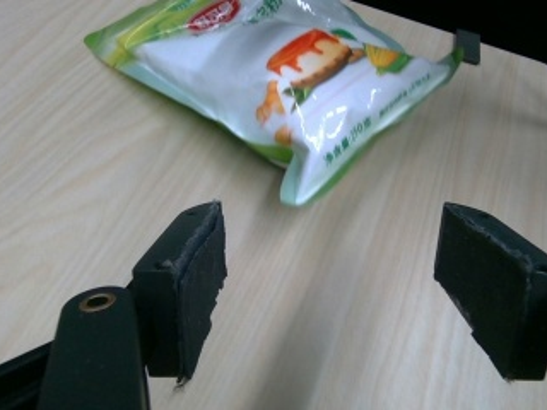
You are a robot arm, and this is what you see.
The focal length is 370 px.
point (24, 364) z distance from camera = 6.2 centimeters
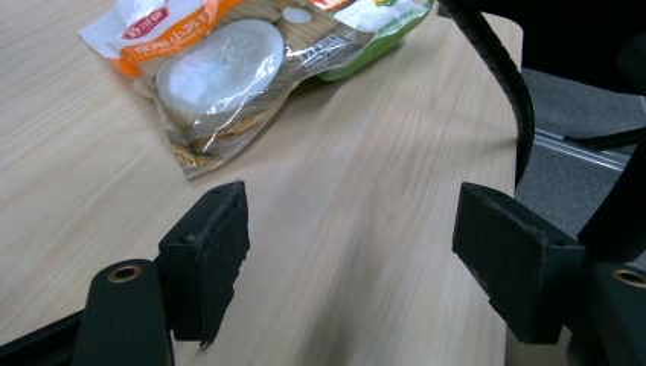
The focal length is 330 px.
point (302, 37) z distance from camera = 22.7 centimeters
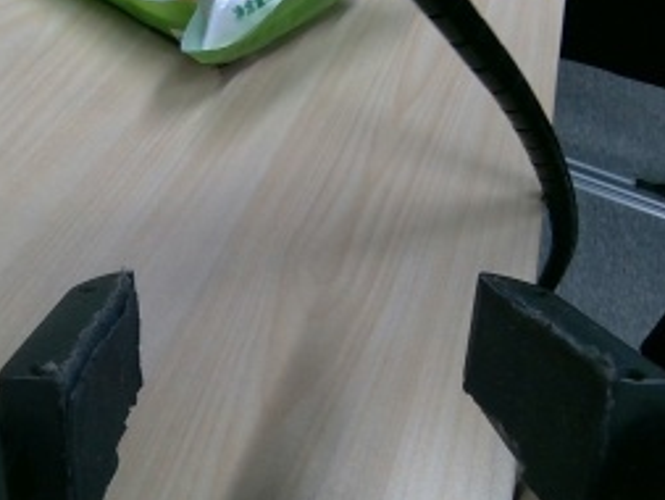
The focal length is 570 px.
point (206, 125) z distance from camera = 23.0 centimeters
